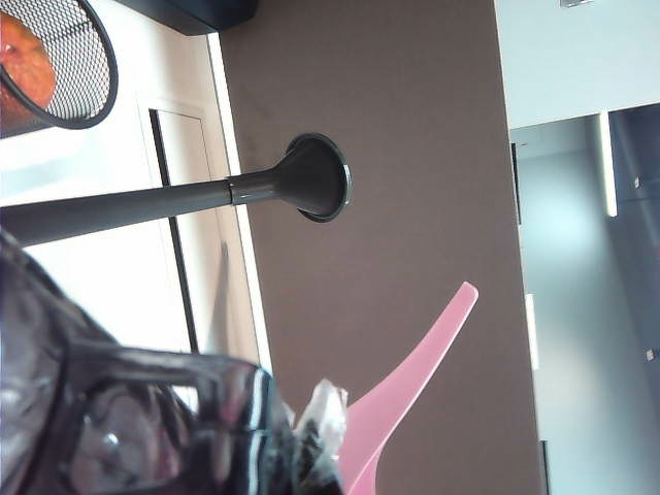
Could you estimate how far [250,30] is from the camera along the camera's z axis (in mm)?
588

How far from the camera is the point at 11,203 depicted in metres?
0.33

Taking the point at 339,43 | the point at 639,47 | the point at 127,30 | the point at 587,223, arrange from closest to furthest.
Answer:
1. the point at 127,30
2. the point at 339,43
3. the point at 639,47
4. the point at 587,223

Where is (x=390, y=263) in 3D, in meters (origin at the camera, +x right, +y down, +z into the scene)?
(0.067, 0.021, 0.573)

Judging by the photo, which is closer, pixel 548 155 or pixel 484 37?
pixel 484 37

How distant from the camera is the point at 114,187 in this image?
1.408ft

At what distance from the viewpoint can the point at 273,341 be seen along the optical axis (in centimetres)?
63.6

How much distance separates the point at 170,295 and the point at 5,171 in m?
0.20

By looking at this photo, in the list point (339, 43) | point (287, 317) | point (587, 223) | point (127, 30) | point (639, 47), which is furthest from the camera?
point (587, 223)

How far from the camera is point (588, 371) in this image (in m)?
3.87

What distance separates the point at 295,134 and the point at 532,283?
3.95 metres

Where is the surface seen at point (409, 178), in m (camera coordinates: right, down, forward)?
(0.087, -0.079, 0.554)

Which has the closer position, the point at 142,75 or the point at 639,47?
the point at 142,75

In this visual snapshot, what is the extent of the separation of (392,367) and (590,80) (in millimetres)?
2029

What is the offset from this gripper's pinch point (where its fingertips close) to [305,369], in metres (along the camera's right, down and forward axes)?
(-0.031, 0.128, 0.529)

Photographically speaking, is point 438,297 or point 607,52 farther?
point 607,52

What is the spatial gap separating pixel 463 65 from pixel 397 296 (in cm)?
27.6

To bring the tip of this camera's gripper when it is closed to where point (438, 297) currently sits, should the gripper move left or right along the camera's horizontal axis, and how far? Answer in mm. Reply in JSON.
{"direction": "right", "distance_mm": 132}

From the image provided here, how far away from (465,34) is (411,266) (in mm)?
266

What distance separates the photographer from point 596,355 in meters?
3.88

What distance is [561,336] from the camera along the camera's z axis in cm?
397.0

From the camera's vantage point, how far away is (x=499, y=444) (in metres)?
0.56

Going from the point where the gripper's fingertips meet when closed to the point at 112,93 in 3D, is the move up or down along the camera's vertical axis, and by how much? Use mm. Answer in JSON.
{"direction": "up", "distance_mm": 136}

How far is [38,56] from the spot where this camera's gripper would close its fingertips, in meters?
0.30

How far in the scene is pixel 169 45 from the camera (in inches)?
21.17

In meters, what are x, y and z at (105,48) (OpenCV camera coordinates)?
(-0.150, -0.129, 0.308)

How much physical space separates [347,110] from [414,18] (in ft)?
0.41
